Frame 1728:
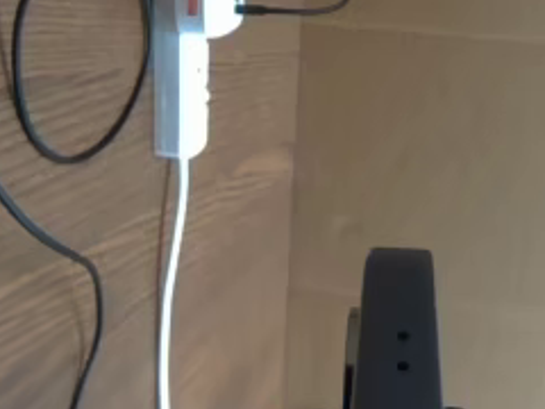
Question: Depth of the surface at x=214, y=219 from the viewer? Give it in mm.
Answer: 771

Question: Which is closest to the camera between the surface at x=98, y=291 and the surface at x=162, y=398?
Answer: surface at x=98, y=291

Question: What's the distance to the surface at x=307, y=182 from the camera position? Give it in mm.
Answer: 1047

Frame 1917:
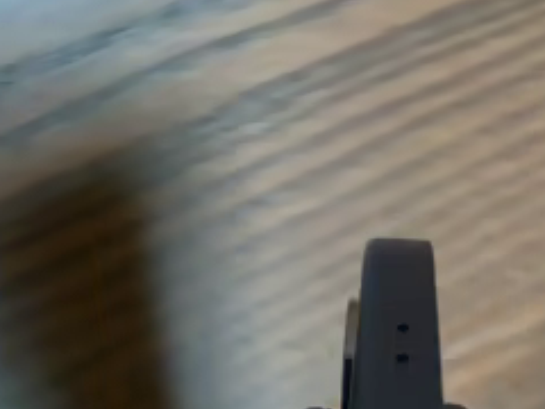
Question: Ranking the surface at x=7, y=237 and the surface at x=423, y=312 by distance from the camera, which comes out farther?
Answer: surface at x=7, y=237

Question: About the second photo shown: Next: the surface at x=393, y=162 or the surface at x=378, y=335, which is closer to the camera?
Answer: surface at x=378, y=335

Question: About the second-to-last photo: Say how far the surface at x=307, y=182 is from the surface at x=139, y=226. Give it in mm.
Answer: 462

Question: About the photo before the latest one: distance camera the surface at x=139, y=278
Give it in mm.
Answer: 627

